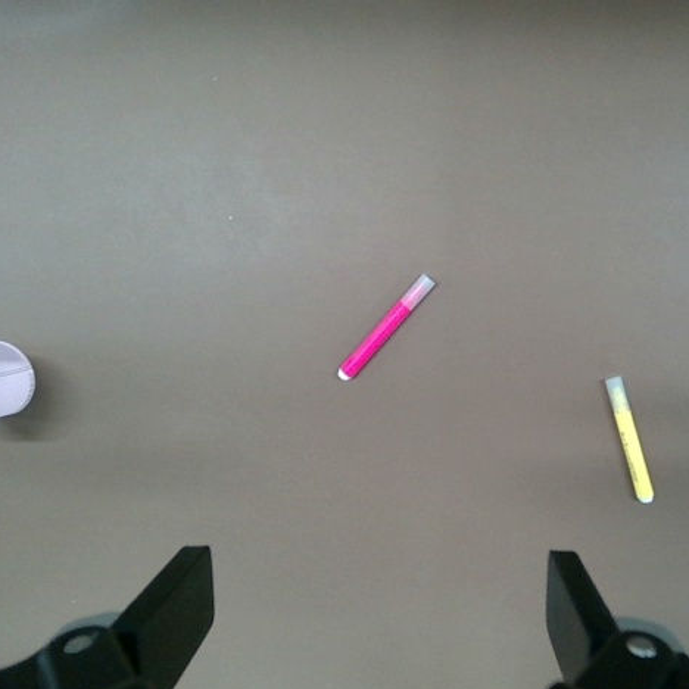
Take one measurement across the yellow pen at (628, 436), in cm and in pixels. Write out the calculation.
True span ≈ 13.3 cm
Opposite edges: (612, 377), (647, 502)
Apparent span = √((647 - 612)² + (502 - 377)²) = 130 px
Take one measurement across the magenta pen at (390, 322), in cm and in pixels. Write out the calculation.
True span ≈ 13.4 cm
Opposite edges: (341, 379), (429, 278)
Apparent span = √((429 - 341)² + (379 - 278)²) = 134 px
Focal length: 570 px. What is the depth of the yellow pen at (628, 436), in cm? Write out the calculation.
Distance from the camera = focal length × true span / apparent span = 570 × 13.3 / 130 = 58.3 cm
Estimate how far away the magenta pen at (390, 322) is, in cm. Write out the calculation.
Distance from the camera = focal length × true span / apparent span = 570 × 13.4 / 134 = 57.0 cm
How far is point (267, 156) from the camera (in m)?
0.560
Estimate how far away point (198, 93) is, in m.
0.556
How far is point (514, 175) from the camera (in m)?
0.547
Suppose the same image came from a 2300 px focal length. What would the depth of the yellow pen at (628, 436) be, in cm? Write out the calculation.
Distance from the camera = focal length × true span / apparent span = 2300 × 13.3 / 130 = 235.3 cm
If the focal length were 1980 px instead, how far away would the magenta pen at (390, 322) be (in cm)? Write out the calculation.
Distance from the camera = focal length × true span / apparent span = 1980 × 13.4 / 134 = 198.0 cm
